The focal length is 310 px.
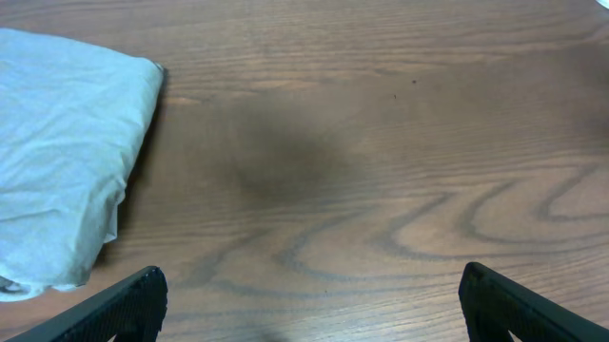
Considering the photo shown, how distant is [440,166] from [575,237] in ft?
0.551

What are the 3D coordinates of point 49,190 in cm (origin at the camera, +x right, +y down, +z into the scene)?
(-23.0, 1.7, 27.3)

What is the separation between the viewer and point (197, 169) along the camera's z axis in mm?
371

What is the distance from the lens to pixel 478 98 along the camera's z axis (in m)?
0.418

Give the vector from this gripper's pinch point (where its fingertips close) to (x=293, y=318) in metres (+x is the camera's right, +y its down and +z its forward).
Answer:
(-0.013, 0.117, 0.219)

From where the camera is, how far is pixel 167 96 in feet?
1.342

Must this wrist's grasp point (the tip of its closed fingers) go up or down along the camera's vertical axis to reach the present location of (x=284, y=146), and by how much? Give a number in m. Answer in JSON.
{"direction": "up", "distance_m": 0.064}

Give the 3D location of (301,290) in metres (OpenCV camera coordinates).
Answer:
(-0.006, 0.125, 0.324)

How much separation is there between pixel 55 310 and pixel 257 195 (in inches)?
9.19

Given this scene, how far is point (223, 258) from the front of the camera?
13.16 inches

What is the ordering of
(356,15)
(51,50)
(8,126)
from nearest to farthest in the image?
(8,126) < (51,50) < (356,15)

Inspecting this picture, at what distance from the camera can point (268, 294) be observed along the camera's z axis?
0.322 metres

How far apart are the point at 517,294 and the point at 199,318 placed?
0.315 metres

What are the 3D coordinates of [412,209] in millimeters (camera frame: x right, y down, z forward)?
(123, 45, 359)

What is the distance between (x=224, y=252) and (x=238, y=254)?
0.016 meters

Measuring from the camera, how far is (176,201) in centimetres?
35.6

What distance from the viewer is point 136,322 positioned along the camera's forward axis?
8.1cm

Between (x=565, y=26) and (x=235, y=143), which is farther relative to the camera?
(x=565, y=26)

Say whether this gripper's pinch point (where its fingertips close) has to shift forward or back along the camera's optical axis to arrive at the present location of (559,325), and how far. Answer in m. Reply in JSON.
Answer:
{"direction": "back", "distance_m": 0.038}

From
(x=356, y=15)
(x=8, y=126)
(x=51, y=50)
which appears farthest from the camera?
(x=356, y=15)

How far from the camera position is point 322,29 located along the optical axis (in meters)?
0.458

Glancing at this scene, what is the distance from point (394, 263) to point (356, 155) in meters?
0.134

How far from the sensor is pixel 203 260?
0.333m

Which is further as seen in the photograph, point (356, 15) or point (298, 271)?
point (356, 15)

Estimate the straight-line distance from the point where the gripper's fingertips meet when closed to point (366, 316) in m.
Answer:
0.257

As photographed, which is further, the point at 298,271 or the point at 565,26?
the point at 565,26

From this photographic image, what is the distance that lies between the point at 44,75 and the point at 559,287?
2.014 feet
